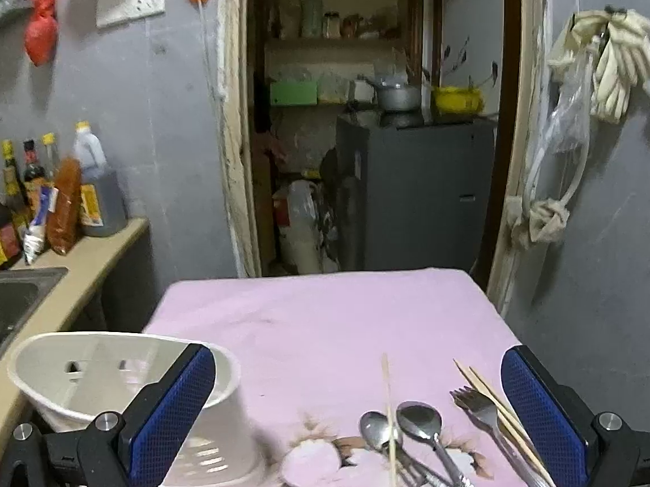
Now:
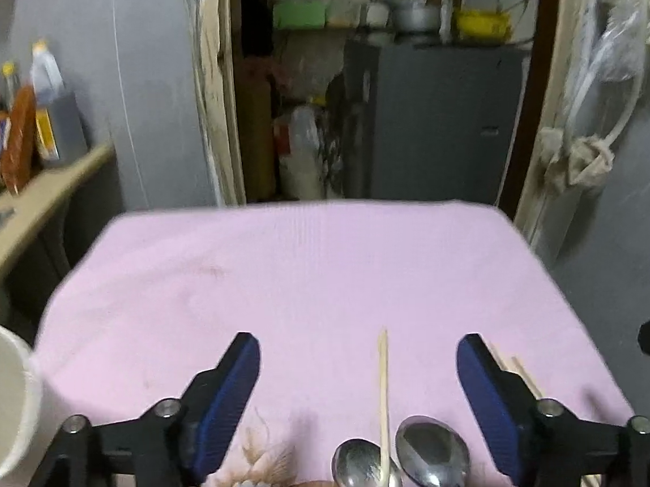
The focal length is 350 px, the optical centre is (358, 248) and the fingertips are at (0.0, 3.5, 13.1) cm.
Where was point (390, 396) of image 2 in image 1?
[391, 389]
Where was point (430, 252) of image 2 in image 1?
[414, 304]
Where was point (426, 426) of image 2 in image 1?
[415, 407]
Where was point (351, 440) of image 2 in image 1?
[369, 413]
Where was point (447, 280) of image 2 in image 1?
[427, 322]
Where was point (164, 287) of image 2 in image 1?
[235, 332]
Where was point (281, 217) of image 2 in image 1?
[310, 283]
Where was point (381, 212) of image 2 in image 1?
[380, 278]
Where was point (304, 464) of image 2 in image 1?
[342, 427]
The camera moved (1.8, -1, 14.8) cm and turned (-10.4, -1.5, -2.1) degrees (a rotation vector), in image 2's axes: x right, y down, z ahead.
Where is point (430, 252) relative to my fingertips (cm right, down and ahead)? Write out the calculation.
In image 1: (414, 304)
Lens distortion: too large to triangulate
Estimated depth ≈ 31.7 cm
Right of the camera = (x - centre x) × depth / focal length = (430 - 358) × 31.7 / 350 = 6.5 cm
Down from the camera = (y - centre y) × depth / focal length = (252 - 248) × 31.7 / 350 = 0.4 cm
From the fingertips = (right, down, depth) - fingertips = (6.5, 0.4, 31.7) - (0.0, 3.5, 13.1) = (6.5, -3.1, 18.6) cm
Between the fingers? no
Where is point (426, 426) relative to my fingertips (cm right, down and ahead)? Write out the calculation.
In image 1: (415, 407)
Lens distortion: significant, but it mostly cancels in the depth
With the camera's turn undone = (415, 407) rotated by (10.4, 1.5, 2.1) degrees = (416, 338)
Parallax in y = 338 - 426 = -88 px
Pixels from centre = 338 - 248 = 90 px
Depth = (focal length × move down - pixels from centre × move ahead) / parallax = (350 × (-1) - 90 × 14.8) / (-88) = (-350 - 1332) / (-88) = -1682 / (-88) = 19.1 cm
Right of the camera ≈ 4.1 cm
Down from the camera ≈ 10.9 cm
From the fingertips = (right, down, depth) - fingertips = (4.1, 10.9, 19.1) - (0.0, 3.5, 13.1) = (4.1, 7.4, 6.0) cm
Between the fingers? no
